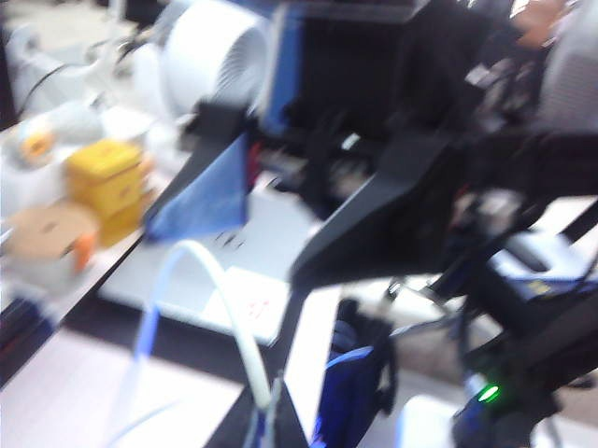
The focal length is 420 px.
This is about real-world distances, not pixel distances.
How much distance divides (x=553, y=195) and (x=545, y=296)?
1.010 m

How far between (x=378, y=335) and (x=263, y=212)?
0.557 meters

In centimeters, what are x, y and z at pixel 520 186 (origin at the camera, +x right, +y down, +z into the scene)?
(13.0, -2.4, 25.9)

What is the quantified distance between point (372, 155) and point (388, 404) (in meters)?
1.166

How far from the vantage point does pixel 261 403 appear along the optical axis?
0.088 metres

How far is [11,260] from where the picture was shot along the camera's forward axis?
0.480 meters

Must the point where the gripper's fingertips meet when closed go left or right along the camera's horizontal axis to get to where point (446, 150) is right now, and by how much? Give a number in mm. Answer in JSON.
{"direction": "right", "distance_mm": 62}

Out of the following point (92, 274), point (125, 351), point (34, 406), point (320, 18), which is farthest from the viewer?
point (92, 274)

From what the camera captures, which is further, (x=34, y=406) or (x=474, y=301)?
(x=474, y=301)

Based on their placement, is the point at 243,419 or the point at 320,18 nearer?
the point at 243,419

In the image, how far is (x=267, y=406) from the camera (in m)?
0.088

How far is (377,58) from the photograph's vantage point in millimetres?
179

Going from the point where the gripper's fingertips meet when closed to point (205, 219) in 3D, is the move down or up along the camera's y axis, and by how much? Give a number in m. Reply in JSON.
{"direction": "up", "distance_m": 0.040}

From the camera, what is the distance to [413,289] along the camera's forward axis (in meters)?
1.707

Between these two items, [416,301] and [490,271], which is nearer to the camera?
[490,271]

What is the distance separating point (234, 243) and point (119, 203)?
17.2cm

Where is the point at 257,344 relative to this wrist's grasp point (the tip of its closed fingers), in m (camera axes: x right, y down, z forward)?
(-0.052, 0.111, 0.431)

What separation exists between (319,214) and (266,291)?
39.8cm

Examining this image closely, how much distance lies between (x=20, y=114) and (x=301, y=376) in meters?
0.448

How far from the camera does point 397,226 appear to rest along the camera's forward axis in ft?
0.576

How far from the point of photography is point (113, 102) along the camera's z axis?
72.1cm

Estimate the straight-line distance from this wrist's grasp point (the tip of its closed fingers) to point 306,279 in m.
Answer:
0.044

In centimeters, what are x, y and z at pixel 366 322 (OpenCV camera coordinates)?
(16.3, 26.5, 115.4)

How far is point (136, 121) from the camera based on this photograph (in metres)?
0.691

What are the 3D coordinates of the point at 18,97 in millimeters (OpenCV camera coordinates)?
(-324, -144, 477)

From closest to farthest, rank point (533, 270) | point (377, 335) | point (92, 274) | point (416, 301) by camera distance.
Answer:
point (92, 274) → point (533, 270) → point (377, 335) → point (416, 301)

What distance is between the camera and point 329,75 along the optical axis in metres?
0.189
